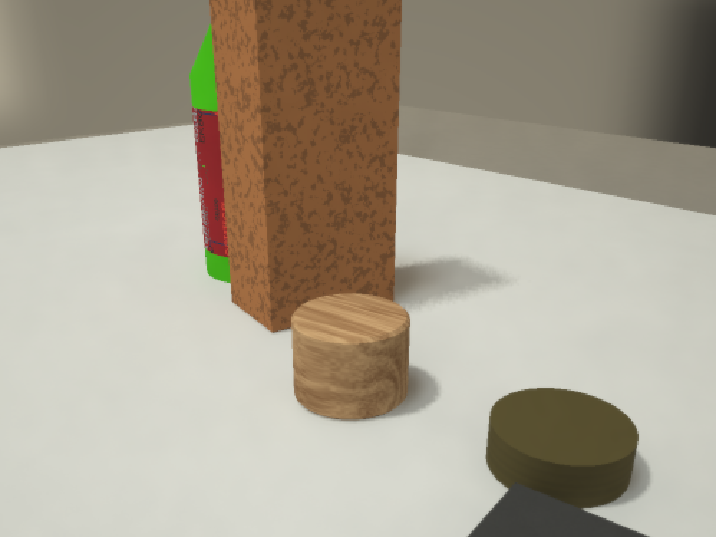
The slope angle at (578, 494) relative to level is 90 degrees.
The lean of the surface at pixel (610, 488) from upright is 0 degrees.
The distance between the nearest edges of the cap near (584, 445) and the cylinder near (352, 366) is 3.9 cm.
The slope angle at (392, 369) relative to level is 90 degrees.
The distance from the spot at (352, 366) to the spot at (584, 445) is 8.3 cm.
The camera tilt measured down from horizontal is 20 degrees.
